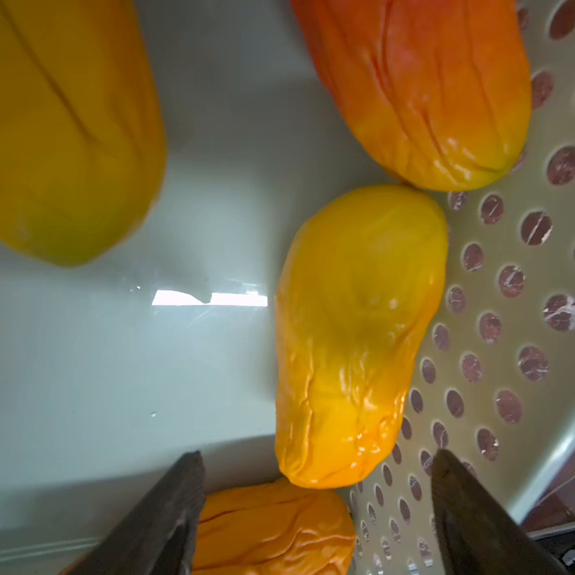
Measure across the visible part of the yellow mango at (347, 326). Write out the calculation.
Physical span ≈ 10.8 cm
Endpoints: (297, 485), (393, 185)
Span in the image = √((393 - 297)² + (485 - 185)²) = 315 px
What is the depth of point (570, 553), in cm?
37.2
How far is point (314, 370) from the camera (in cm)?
9.8
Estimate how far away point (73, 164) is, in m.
0.062
